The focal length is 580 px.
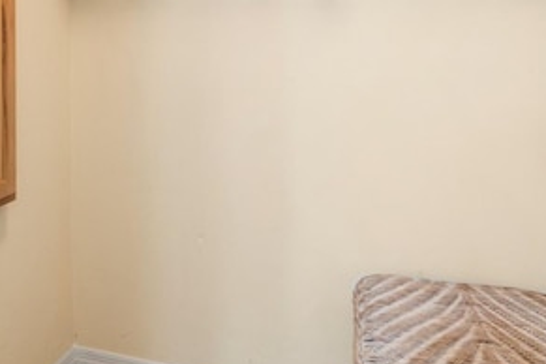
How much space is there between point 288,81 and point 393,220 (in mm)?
558

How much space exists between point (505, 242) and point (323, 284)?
1.84 ft

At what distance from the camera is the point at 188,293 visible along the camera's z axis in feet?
6.95

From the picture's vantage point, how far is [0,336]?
175 centimetres

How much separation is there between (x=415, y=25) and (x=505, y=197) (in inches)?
22.9

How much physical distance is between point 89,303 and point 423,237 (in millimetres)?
1245

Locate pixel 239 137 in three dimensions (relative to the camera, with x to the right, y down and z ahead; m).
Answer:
(-0.12, -0.15, 2.00)

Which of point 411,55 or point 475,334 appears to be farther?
point 411,55

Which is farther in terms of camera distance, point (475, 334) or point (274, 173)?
point (274, 173)

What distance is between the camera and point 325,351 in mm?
2044

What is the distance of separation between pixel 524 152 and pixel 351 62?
563 mm

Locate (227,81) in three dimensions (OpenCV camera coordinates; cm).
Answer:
(-16, -34, 198)

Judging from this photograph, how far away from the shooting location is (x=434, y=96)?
1864 mm

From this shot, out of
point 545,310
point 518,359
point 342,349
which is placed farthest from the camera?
point 342,349

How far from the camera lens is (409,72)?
186 cm

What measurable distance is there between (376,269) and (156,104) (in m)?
0.93

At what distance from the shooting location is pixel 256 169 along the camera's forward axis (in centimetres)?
201

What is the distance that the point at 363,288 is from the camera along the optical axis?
178 cm

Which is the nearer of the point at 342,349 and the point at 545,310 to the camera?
the point at 545,310

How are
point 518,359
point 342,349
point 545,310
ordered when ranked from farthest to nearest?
point 342,349, point 545,310, point 518,359

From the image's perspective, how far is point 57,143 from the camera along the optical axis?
2.02 meters

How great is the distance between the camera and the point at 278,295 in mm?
2054

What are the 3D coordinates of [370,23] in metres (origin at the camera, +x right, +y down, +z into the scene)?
(0.29, -0.50, 1.86)
